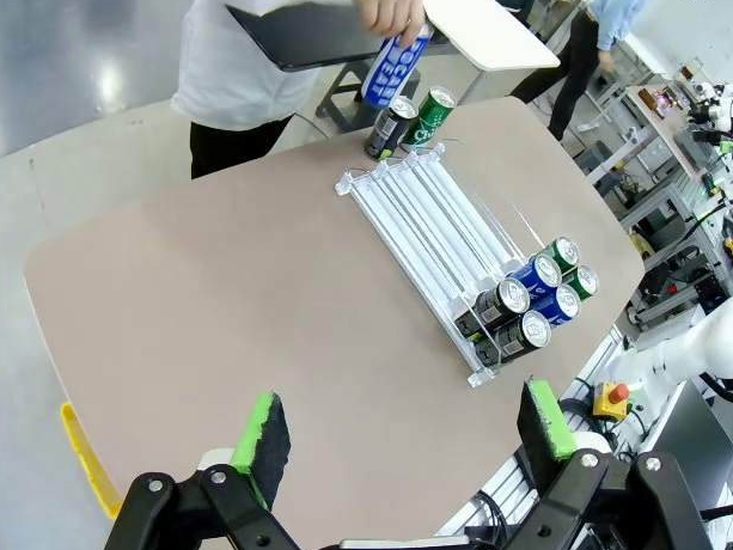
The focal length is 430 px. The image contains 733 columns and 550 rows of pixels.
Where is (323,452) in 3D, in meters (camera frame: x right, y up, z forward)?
(-0.054, -0.219, 0.502)

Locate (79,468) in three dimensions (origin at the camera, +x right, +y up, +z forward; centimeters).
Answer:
(-91.3, -59.7, 105.4)

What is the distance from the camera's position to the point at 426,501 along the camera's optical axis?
1.699ft

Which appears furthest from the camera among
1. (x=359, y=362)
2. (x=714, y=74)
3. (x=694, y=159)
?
(x=714, y=74)

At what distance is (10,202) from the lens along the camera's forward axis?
1275mm

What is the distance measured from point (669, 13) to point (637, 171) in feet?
5.083

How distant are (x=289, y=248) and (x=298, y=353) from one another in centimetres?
15.4

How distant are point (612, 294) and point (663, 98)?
5.320 ft

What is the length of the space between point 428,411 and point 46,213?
1583 millimetres

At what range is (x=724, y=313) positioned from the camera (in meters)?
0.680

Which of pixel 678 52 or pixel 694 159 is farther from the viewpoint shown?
pixel 678 52

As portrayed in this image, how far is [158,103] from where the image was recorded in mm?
1735

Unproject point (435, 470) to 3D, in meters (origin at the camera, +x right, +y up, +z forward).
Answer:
(0.094, -0.267, 0.543)

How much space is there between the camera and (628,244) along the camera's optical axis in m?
0.995

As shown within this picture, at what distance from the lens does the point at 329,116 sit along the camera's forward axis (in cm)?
196.9

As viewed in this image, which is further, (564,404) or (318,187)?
(564,404)

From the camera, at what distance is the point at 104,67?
1702mm

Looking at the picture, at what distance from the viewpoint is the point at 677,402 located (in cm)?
91.8

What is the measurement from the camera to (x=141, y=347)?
1.548 feet

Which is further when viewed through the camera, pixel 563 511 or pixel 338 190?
pixel 338 190

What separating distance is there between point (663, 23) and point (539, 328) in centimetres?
389.0

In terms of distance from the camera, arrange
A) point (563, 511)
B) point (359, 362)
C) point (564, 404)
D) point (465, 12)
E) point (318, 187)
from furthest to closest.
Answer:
point (465, 12)
point (564, 404)
point (318, 187)
point (359, 362)
point (563, 511)

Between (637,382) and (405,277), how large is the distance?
0.662m
